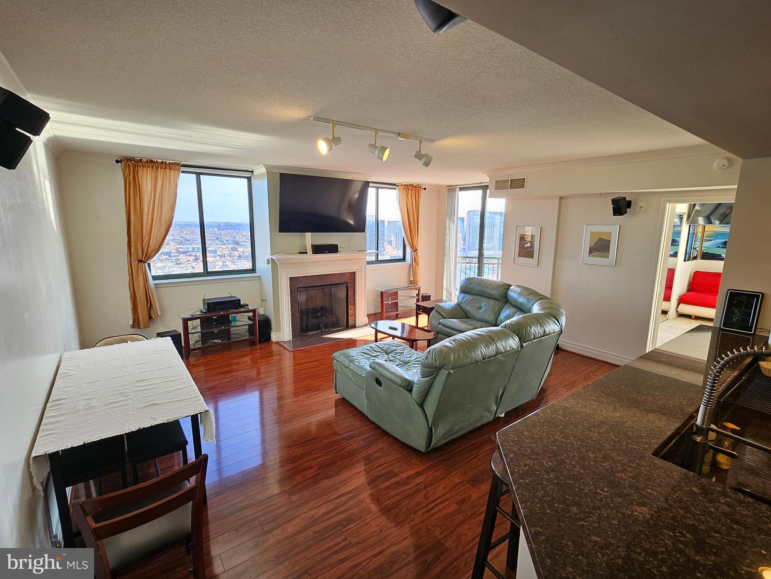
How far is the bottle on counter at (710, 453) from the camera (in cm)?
127.0
